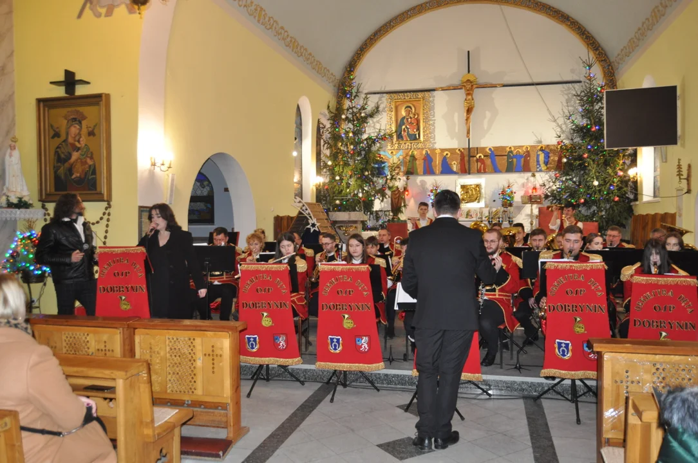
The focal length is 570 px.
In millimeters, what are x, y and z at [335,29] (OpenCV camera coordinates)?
(-369, -5402, 15109)

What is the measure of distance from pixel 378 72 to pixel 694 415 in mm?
16389

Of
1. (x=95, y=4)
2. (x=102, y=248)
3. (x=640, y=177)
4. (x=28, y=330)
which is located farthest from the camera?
(x=640, y=177)

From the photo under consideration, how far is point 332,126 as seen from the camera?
1628 centimetres

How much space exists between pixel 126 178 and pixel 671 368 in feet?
23.6

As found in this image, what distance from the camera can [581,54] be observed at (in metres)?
15.7

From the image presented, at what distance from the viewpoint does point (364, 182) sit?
15406mm

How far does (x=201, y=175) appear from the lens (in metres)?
17.0

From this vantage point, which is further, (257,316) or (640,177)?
(640,177)

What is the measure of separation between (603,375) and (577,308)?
4.61 feet

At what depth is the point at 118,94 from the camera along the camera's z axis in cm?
809

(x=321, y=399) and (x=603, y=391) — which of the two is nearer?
(x=603, y=391)

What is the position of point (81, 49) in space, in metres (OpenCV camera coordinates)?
(-3.89, -2.64, 8.23)

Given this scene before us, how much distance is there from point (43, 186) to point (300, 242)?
12.7 feet

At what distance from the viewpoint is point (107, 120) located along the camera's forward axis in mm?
8039

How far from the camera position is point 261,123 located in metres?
12.2

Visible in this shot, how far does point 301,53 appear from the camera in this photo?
14.0m

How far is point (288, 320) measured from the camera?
16.9 feet

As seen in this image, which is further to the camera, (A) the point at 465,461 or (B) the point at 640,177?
(B) the point at 640,177

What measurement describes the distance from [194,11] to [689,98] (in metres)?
8.73

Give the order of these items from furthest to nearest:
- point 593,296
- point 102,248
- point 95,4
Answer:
point 95,4 > point 102,248 > point 593,296

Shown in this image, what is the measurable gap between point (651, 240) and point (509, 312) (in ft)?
4.80

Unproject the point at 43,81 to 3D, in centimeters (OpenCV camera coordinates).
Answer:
(-453, -222, 841)
